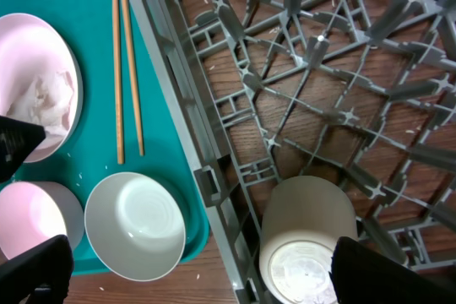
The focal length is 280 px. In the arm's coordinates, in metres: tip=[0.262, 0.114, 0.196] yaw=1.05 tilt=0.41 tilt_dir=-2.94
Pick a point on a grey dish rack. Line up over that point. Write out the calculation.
Grey dish rack: at (172, 38)
Going straight down, the gripper lands at: (255, 163)
Offset right in the image ≈ -0.068 m
Offset up in the image ≈ 0.113 m
Image right, in the arm's axes = (cos(yaw), sin(yaw)) = (cos(1.05), sin(1.05)) = (0.498, 0.867)
Image up, in the arm's axes = (-sin(yaw), cos(yaw)) = (-0.867, 0.498)
Move = offset right * image right + offset up * image up = -0.068 * (0.498, 0.867) + 0.113 * (-0.867, 0.498) = (-0.132, -0.003) m
New position = tip + move = (0.262, 0.114) + (-0.132, -0.003) = (0.130, 0.111) m
Distance to move = sqrt((-0.132)^2 + (-0.003)^2) = 0.132 m
Lined up before the move (within 0.02 m)? 0.132 >= 0.02, so no
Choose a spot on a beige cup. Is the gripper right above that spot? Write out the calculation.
Beige cup: at (309, 215)
Going straight down, the gripper lands at: (255, 163)
Offset right in the image ≈ 0.044 m
Offset up in the image ≈ -0.016 m
Image right, in the arm's axes = (cos(yaw), sin(yaw)) = (cos(1.05), sin(1.05)) = (0.498, 0.867)
Image up, in the arm's axes = (-sin(yaw), cos(yaw)) = (-0.867, 0.498)
Move = offset right * image right + offset up * image up = 0.044 * (0.498, 0.867) + (-0.016) * (-0.867, 0.498) = (0.036, 0.030) m
New position = tip + move = (0.262, 0.114) + (0.036, 0.030) = (0.298, 0.144) m
Distance to move = sqrt(0.036^2 + 0.030^2) = 0.047 m
Lined up (within 0.02 m)? 0.047 >= 0.02, so no
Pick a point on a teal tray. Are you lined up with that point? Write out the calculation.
Teal tray: at (80, 18)
Going straight down, the gripper lands at: (255, 163)
Offset right in the image ≈ -0.215 m
Offset up in the image ≈ 0.165 m
Image right, in the arm's axes = (cos(yaw), sin(yaw)) = (cos(1.05), sin(1.05)) = (0.498, 0.867)
Image up, in the arm's axes = (-sin(yaw), cos(yaw)) = (-0.867, 0.498)
Move = offset right * image right + offset up * image up = -0.215 * (0.498, 0.867) + 0.165 * (-0.867, 0.498) = (-0.250, -0.104) m
New position = tip + move = (0.262, 0.114) + (-0.250, -0.104) = (0.012, 0.010) m
Distance to move = sqrt((-0.250)^2 + (-0.104)^2) = 0.271 m
Lined up (within 0.02 m)? 0.271 >= 0.02, so no
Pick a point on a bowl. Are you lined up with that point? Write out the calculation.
Bowl: at (134, 223)
Going straight down, the gripper lands at: (255, 163)
Offset right in the image ≈ -0.144 m
Offset up in the image ≈ -0.083 m
Image right, in the arm's axes = (cos(yaw), sin(yaw)) = (cos(1.05), sin(1.05)) = (0.498, 0.867)
Image up, in the arm's axes = (-sin(yaw), cos(yaw)) = (-0.867, 0.498)
Move = offset right * image right + offset up * image up = -0.144 * (0.498, 0.867) + (-0.083) * (-0.867, 0.498) = (0.000, -0.166) m
New position = tip + move = (0.262, 0.114) + (0.000, -0.166) = (0.262, -0.052) m
Distance to move = sqrt(0.000^2 + (-0.166)^2) = 0.166 m
Lined up (within 0.02 m)? 0.166 >= 0.02, so no
